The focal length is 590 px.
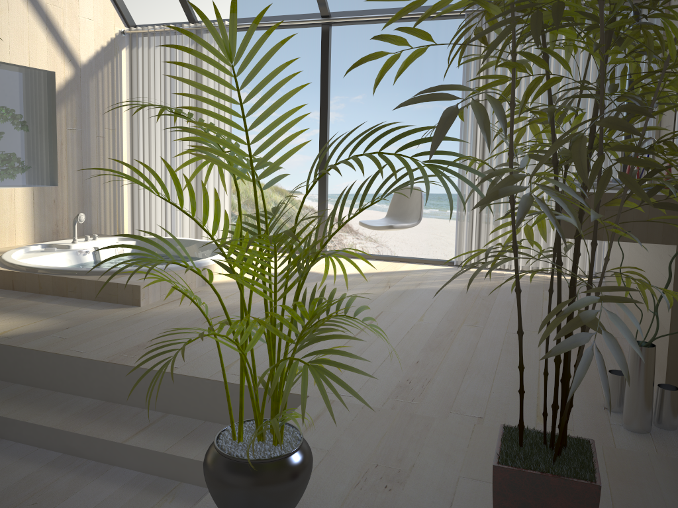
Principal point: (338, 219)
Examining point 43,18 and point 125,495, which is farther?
point 43,18

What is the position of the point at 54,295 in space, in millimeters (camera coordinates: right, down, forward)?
(-1741, 469, 3588)

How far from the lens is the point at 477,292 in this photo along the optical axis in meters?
3.97

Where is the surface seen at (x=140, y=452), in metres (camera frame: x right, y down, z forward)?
(-0.71, 0.84, 2.10)

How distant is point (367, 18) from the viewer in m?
4.87

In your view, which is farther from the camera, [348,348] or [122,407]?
[348,348]

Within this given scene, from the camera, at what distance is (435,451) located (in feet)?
5.81

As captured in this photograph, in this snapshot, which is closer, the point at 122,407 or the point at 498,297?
the point at 122,407

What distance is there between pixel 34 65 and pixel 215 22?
1577 millimetres

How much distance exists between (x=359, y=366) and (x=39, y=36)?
4.04m

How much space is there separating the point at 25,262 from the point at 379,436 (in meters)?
3.26

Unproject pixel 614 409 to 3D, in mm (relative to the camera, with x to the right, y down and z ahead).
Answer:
(976, 677, 2075)

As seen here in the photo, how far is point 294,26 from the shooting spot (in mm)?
5250

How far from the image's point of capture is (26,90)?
15.6 ft

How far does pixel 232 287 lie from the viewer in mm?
3940

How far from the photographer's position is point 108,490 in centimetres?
199

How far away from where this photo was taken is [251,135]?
14816mm

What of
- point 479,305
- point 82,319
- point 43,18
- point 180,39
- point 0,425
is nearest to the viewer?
point 0,425

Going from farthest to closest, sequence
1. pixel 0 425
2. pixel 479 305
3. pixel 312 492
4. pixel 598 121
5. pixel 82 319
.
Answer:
pixel 479 305
pixel 82 319
pixel 0 425
pixel 312 492
pixel 598 121

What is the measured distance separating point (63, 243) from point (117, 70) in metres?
1.92

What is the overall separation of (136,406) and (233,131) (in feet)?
41.7

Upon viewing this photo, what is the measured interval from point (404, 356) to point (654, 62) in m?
1.78

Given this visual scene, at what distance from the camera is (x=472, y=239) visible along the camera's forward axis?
4.74m
